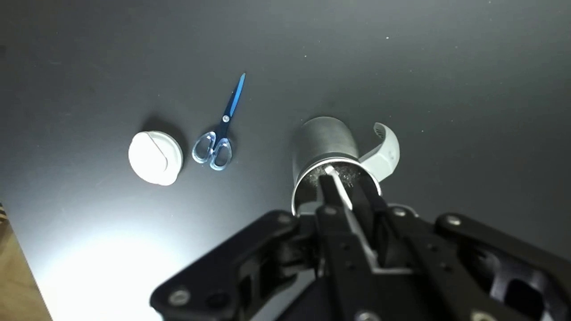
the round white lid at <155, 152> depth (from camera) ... 0.530 m.
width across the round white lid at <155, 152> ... 0.087 m.
